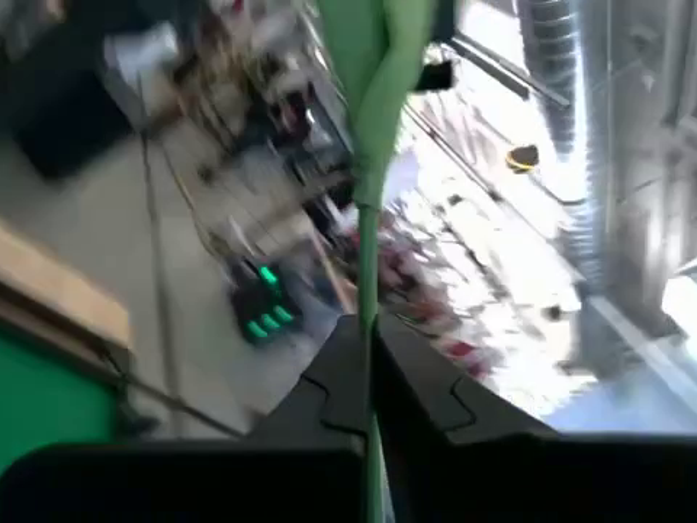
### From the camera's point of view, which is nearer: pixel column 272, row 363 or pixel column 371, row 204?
pixel column 371, row 204

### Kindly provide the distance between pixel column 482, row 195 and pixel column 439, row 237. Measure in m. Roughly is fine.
~0.6 m

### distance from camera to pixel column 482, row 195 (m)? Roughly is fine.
~4.7 m

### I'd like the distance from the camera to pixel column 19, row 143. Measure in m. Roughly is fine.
~2.2 m

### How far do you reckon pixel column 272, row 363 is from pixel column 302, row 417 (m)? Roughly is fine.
~3.7 m

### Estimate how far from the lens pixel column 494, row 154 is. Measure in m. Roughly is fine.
~4.6 m

